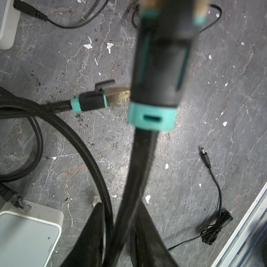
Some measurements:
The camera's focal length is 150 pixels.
Cam-frame fingertip up/down to face the white switch @ 21,238	down
the white switch @ 21,238 L/R of the jaws	left
the white switch @ 21,238 forward distance from tips along the gripper's axis	34 mm
